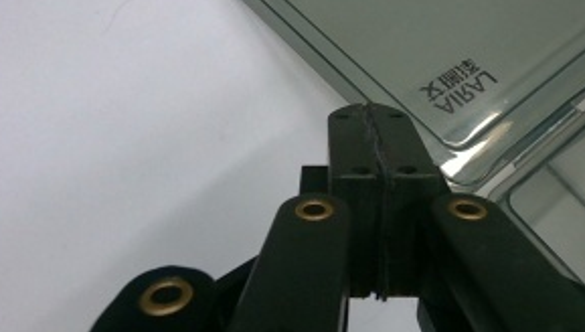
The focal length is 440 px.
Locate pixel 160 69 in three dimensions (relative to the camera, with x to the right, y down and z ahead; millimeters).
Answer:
(-51, -38, 178)

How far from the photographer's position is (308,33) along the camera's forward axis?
18.0cm

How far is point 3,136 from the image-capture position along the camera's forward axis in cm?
16.7

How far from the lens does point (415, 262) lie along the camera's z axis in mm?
85

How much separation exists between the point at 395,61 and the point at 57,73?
0.437ft

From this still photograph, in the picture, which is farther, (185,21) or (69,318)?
(185,21)

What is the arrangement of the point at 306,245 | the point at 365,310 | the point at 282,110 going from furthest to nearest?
the point at 282,110 → the point at 365,310 → the point at 306,245

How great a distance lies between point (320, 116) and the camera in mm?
171

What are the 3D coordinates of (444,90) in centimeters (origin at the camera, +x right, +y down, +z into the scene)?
(6.0, -3.0, 16.8)

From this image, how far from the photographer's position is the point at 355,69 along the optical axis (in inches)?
6.80

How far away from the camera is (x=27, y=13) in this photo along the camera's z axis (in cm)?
18.8

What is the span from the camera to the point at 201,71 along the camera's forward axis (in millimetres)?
178

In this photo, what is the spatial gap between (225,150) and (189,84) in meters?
0.03

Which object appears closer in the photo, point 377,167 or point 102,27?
point 377,167

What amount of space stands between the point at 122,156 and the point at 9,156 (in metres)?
0.04

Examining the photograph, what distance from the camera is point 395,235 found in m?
0.08

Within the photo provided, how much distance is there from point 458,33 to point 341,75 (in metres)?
0.06

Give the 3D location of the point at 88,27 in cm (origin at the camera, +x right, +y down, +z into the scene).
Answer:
(-8.3, -5.7, 18.5)

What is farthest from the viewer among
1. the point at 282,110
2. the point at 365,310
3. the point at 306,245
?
the point at 282,110

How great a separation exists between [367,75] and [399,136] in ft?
0.26

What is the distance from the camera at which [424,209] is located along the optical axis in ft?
0.27

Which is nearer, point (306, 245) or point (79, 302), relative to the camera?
point (306, 245)

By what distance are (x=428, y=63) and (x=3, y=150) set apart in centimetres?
16.3
